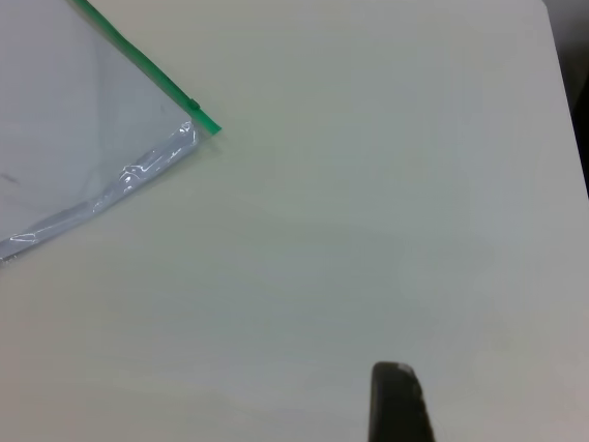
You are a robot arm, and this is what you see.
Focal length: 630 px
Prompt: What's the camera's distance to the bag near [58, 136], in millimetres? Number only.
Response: 565

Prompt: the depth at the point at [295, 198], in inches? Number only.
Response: 21.9

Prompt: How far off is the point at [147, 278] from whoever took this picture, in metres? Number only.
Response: 0.503

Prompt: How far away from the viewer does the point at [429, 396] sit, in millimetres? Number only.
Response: 475

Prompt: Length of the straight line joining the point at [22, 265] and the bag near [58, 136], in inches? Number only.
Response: 5.1

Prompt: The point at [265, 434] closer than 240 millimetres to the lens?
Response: no

